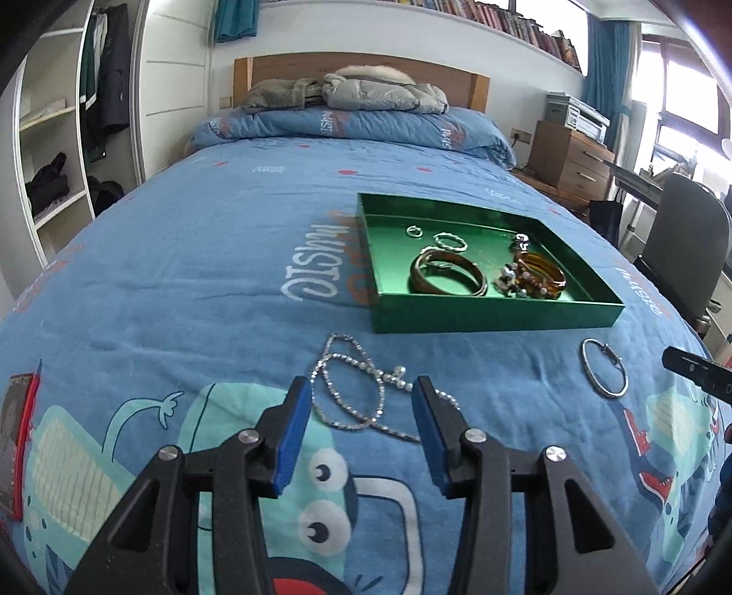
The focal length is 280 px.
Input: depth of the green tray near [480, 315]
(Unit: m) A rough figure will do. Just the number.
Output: 0.20
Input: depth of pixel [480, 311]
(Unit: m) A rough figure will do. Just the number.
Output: 0.20
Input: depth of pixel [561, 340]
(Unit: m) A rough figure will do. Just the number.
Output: 0.21
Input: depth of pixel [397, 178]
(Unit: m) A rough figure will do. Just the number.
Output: 0.55
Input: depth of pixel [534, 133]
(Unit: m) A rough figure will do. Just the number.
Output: 1.43
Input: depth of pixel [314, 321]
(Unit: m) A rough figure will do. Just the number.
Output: 0.21
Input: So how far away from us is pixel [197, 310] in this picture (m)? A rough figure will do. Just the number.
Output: 0.21
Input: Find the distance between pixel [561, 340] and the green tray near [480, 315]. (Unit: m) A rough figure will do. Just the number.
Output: 0.10
